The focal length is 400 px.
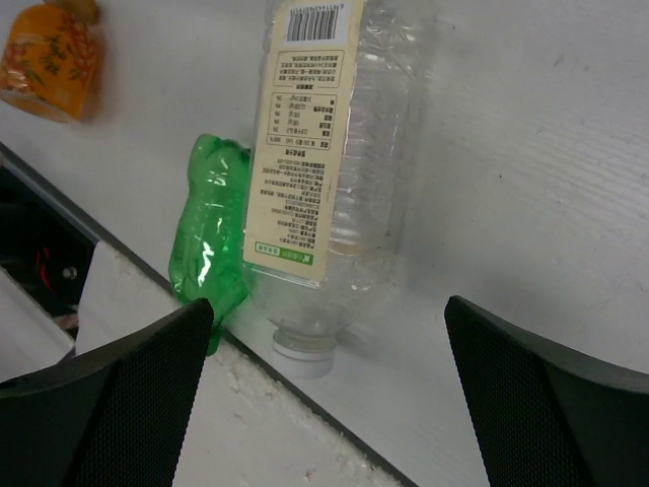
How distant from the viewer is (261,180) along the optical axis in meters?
0.210

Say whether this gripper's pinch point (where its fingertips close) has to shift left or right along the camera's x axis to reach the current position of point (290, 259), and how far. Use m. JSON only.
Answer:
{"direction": "left", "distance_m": 0.020}

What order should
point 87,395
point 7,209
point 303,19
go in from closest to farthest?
point 87,395 → point 303,19 → point 7,209

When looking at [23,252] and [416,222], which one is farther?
[23,252]

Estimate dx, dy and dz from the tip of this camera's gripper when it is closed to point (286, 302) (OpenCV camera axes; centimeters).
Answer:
(-2.4, 1.1, 6.9)

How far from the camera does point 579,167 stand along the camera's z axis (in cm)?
21.3

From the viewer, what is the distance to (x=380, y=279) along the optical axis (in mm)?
269

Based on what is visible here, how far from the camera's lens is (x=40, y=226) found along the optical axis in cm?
40.6

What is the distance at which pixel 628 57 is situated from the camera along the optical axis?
201mm

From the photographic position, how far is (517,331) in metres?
0.106

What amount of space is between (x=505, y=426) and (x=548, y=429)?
0.021 m

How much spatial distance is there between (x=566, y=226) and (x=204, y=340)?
0.196 m

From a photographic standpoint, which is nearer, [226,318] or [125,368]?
[125,368]

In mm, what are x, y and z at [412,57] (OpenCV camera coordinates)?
(50, -121, 249)

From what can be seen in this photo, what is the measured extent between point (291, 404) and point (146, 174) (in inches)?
9.41

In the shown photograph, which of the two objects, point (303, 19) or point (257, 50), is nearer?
point (303, 19)

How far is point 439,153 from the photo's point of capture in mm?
245

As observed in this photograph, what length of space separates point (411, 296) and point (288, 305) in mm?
85

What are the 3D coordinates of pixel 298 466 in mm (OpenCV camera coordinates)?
(-26, 164, 301)

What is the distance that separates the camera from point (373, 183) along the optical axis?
0.863 feet

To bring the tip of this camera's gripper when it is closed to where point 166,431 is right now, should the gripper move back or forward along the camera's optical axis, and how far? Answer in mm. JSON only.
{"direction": "back", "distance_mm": 43}

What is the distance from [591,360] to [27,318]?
554 mm

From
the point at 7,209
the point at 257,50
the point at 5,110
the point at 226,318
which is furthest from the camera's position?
the point at 5,110

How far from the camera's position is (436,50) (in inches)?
9.53

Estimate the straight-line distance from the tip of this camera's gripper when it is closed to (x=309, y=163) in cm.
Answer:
7.7

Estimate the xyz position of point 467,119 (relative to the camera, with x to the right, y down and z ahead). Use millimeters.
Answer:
(81, -78, 237)

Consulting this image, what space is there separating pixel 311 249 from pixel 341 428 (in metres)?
0.156
